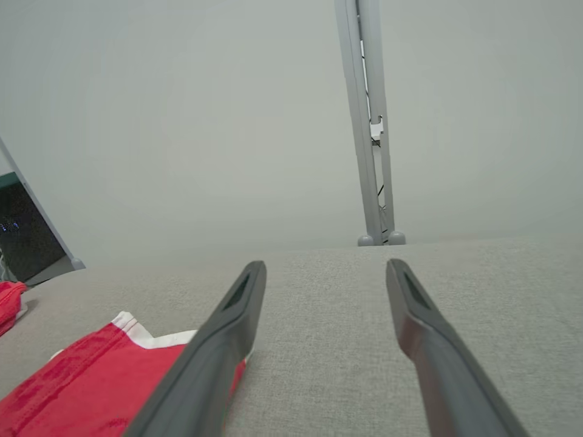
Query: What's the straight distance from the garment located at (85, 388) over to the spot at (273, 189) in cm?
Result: 55.9 cm.
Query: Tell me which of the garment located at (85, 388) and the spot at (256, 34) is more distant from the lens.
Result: The spot at (256, 34).
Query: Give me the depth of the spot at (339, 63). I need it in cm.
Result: 58.2 cm.
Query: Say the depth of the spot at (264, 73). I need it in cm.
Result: 63.0 cm.
